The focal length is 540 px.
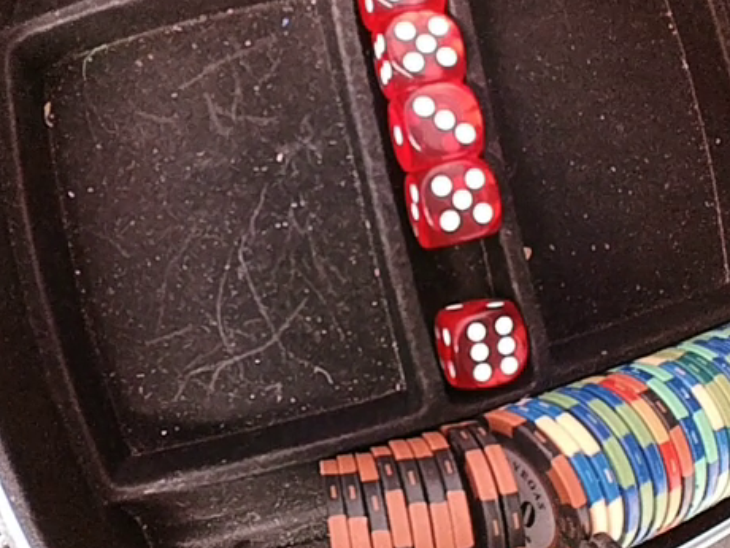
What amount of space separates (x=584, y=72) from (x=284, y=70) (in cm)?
7.1

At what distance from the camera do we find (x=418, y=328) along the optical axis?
10.6cm

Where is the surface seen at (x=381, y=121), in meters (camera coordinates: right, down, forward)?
(0.003, -0.032, 0.111)

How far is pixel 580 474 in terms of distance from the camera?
0.087 meters

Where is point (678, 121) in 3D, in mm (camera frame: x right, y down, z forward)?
(82, -41, 122)

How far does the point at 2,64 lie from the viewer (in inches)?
3.53

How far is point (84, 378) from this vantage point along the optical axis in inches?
4.02

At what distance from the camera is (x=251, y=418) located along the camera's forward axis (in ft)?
0.374

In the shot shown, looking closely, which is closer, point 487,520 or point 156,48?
point 487,520

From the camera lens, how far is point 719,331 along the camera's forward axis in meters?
0.108

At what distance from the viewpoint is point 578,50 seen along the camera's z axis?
118mm

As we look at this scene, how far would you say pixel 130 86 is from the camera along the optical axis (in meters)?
0.107

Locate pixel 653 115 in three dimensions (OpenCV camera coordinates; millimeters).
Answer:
(73, -42, 121)

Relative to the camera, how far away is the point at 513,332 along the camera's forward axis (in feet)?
0.342

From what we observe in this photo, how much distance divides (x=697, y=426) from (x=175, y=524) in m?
0.117

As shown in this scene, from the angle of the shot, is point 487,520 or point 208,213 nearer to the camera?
point 487,520

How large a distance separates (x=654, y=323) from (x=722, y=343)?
0.019m

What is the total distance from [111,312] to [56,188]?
1.19 inches

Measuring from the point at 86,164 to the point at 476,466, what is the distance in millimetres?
101

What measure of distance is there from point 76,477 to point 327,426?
5.4cm

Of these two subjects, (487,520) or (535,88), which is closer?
(487,520)
